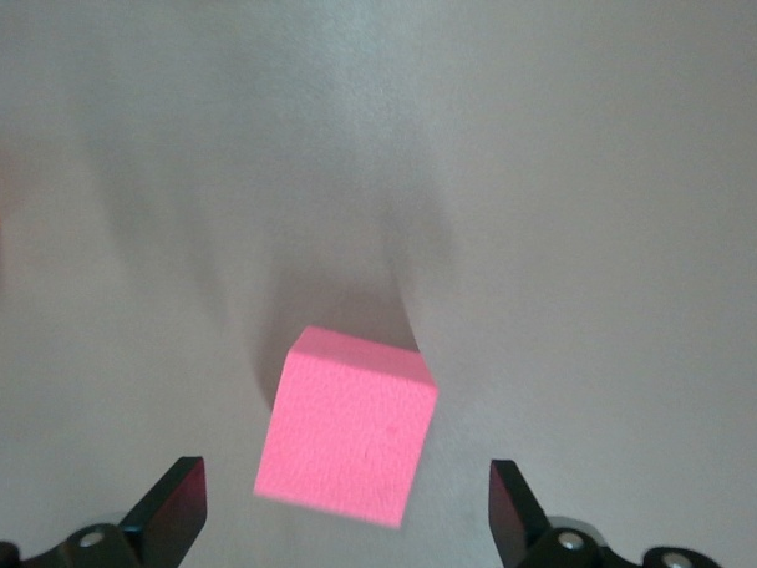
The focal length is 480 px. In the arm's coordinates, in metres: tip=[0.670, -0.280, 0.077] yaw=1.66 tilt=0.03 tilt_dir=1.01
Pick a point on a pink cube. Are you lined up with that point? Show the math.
Pink cube: at (355, 397)
Going straight down, the gripper lands at: (349, 459)
Offset right in the picture: about 0.003 m
Offset up in the picture: about 0.024 m
Picture right, in the arm's axes = (cos(yaw), sin(yaw)) = (cos(1.66), sin(1.66)) = (-0.089, 0.996)
Picture up, in the arm's axes = (-sin(yaw), cos(yaw)) = (-0.996, -0.089)
Move = offset right * picture right + offset up * picture up = 0.003 * (-0.089, 0.996) + 0.024 * (-0.996, -0.089) = (-0.024, 0.001) m
Goal = tip + move = (0.670, -0.280) + (-0.024, 0.001) = (0.646, -0.279) m
Distance to move = sqrt((-0.024)^2 + 0.001^2) = 0.024 m
Lined up (within 0.02 m)? 0.024 >= 0.02, so no
